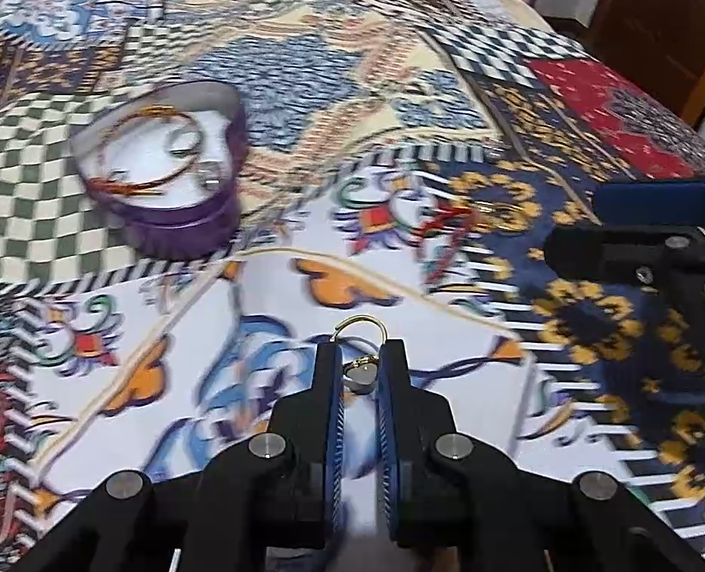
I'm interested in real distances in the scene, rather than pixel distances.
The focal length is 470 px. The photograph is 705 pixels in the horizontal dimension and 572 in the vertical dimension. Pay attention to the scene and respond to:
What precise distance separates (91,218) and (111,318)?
0.066m

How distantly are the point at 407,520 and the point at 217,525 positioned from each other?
29 millimetres

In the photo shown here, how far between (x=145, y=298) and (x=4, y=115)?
0.199 meters

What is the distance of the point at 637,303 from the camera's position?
155mm

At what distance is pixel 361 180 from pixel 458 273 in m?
0.059

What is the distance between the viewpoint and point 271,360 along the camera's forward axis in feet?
0.486

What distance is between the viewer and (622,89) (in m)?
0.315

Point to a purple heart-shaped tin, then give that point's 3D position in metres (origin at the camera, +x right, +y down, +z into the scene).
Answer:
[169,174], at (-0.089, -0.052, 0.208)

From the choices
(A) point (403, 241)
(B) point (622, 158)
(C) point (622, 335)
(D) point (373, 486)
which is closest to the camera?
(D) point (373, 486)

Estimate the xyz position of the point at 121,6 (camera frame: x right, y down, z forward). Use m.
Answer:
(-0.252, -0.291, 0.385)

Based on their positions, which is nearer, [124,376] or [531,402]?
[531,402]

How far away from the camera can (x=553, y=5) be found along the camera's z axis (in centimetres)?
173.1

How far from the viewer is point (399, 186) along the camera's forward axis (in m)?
0.191

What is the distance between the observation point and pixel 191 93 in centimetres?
23.2

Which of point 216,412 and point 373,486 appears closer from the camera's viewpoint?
point 373,486

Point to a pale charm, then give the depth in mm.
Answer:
[361, 377], 132 mm

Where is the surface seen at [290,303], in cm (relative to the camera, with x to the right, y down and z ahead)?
(-2.1, 0.6, 16.0)

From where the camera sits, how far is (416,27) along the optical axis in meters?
0.286

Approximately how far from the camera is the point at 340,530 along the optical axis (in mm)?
106
